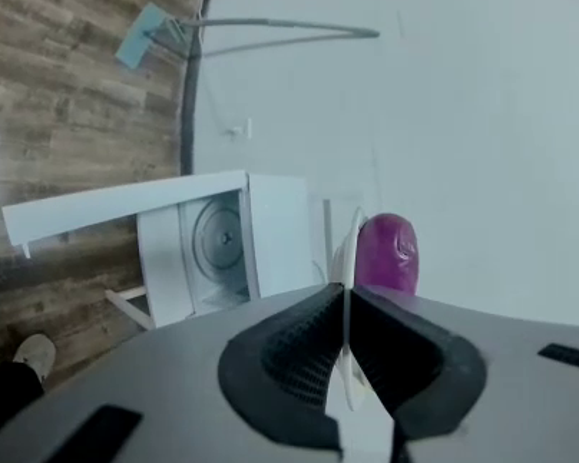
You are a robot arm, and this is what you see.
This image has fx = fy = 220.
1. Depth of pixel (287,271) from the viewer? Use cm. No need to be exact. Tell me briefly.
Estimated at 55cm.
2. Estimate the distance between the camera and pixel (264,263). Use cm. No need to be exact. Tell me briefly.
About 47cm from the camera.
3. Can you estimate how far pixel (379,224) is from pixel (264,263)? Use cm. No need to be exact. Tell me briefly.
Roughly 37cm.
4. Looking at this photo, what's the depth of pixel (393,145)? Use cm. No need to be exact. Tell me briefly.
Around 57cm.
5. How big is the depth gap between pixel (320,20) and pixel (262,244)? Use cm. No need to be exact. Tell me briefly.
Just about 10cm.
6. Is it pixel (379,224) or pixel (434,179) that's farther from the camera? Tell me briefly.
Pixel (434,179), I'd say.
